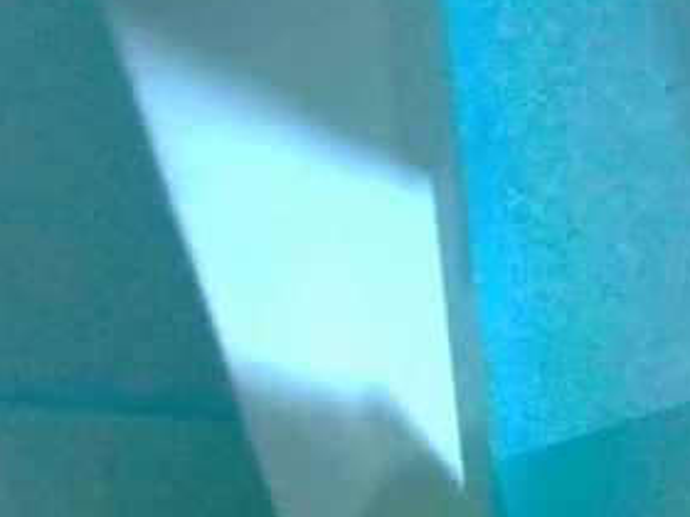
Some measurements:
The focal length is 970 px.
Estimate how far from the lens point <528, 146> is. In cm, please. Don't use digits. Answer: seven centimetres
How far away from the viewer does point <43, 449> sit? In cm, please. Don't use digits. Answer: eight centimetres
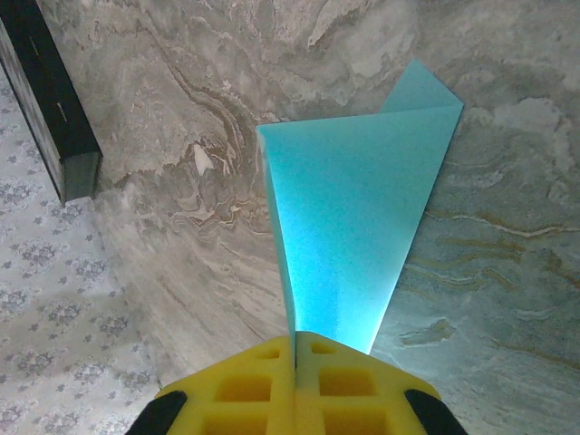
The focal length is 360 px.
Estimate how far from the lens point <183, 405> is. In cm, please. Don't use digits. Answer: six centimetres
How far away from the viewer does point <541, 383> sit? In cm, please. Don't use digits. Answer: nine centimetres
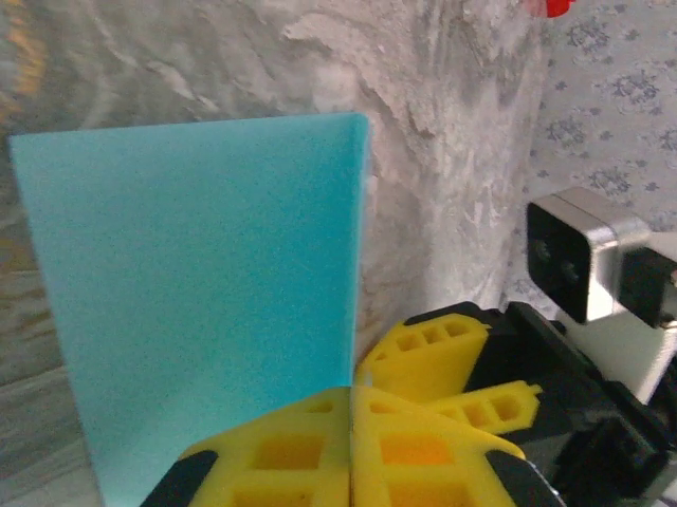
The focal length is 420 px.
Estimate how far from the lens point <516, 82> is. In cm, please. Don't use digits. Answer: thirty-four centimetres
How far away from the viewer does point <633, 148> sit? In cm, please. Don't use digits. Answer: fifty centimetres
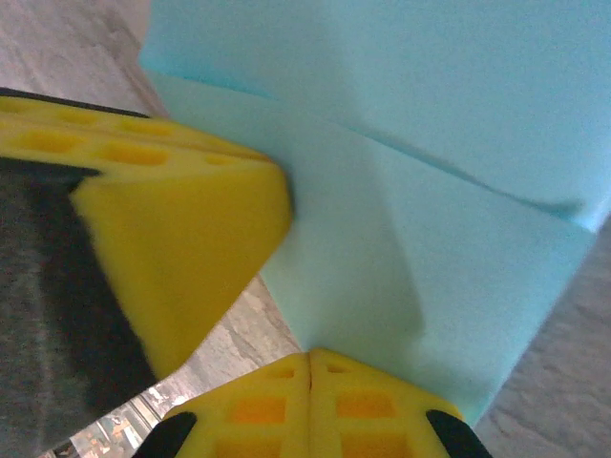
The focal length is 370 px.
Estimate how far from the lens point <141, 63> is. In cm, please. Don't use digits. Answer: ten centimetres
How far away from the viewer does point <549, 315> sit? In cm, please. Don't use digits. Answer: five centimetres
